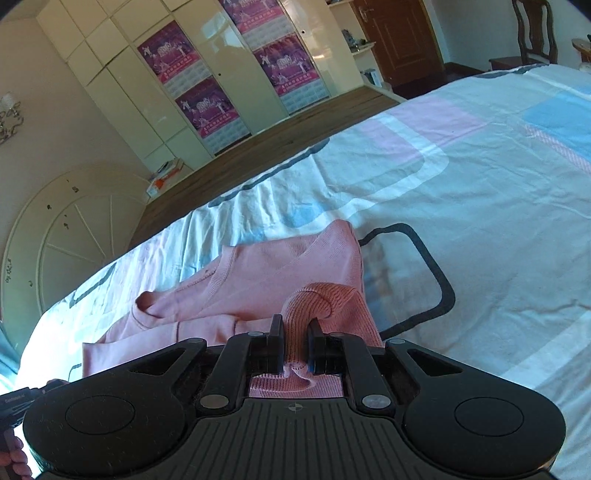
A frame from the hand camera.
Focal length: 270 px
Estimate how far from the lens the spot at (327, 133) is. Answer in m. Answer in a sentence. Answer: It's 1.31 m away.
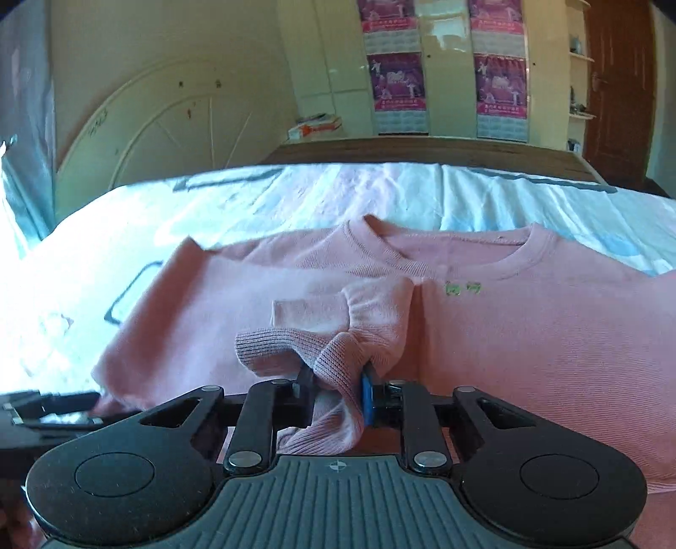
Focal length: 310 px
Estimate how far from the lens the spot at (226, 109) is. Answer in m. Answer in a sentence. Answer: It's 1.44 m away.
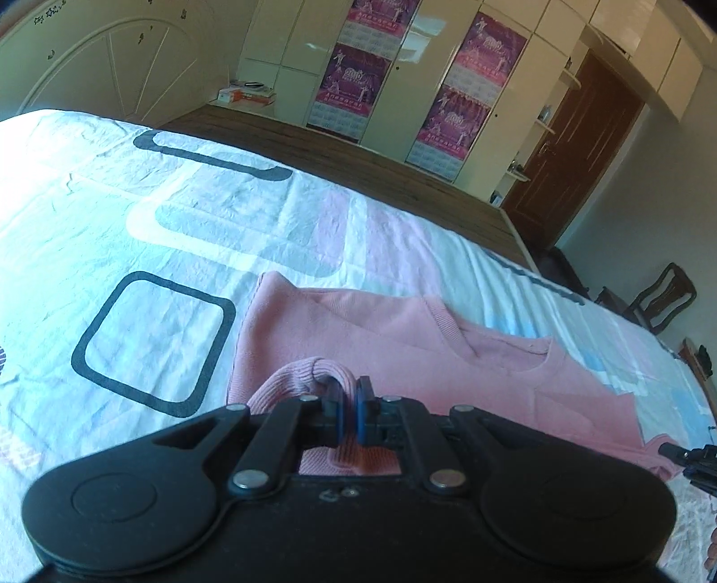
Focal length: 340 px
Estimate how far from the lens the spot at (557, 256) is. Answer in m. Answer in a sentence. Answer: It's 3.05 m away.
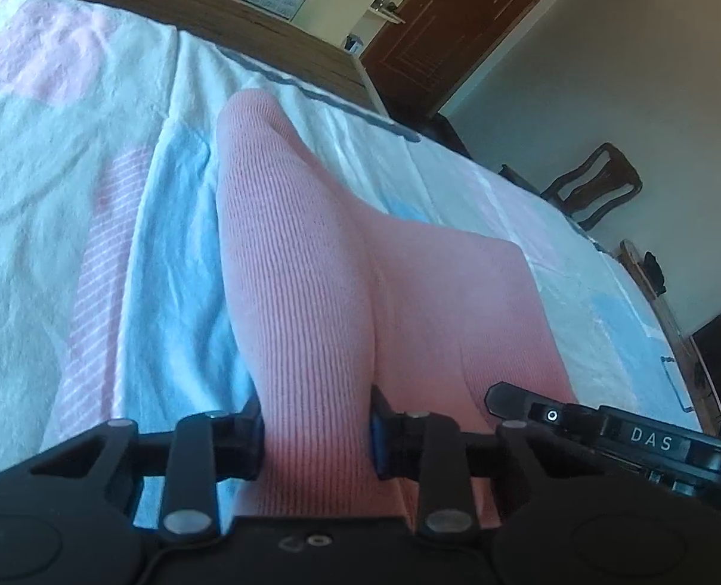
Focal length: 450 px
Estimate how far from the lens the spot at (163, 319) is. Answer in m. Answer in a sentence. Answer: It's 0.19 m away.
